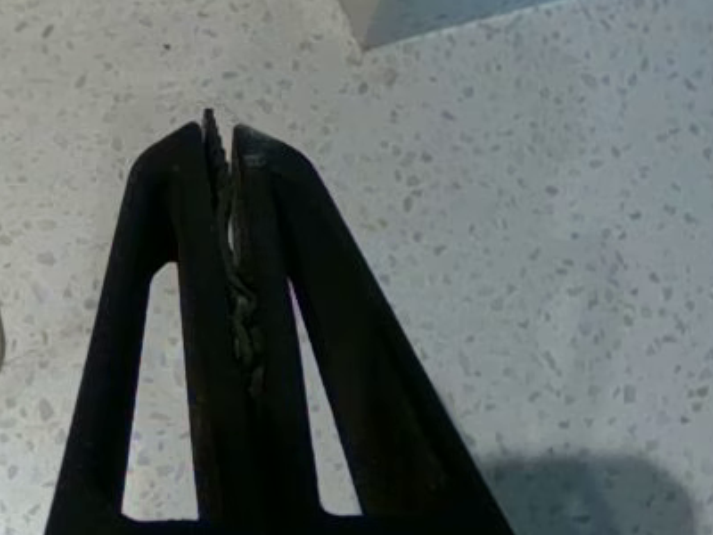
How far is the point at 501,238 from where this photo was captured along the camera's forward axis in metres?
0.33

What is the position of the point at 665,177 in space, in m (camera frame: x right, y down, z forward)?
(0.084, -0.026, 0.344)

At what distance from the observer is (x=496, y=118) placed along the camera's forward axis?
0.34m

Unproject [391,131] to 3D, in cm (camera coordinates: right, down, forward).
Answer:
(0.8, -3.9, 33.3)

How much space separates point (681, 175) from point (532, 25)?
0.06 metres

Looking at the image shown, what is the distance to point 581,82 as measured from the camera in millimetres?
348

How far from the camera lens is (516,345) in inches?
12.67

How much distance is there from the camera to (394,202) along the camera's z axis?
327 mm

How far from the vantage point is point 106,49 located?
326 mm

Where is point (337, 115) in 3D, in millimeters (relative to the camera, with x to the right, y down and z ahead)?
(-7, -44, 332)

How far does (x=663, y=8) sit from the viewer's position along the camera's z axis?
0.36 m

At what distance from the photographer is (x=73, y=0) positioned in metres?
0.33

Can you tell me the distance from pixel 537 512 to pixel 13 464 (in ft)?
0.45

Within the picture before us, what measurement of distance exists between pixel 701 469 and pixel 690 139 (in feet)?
0.31

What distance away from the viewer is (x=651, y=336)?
12.97 inches
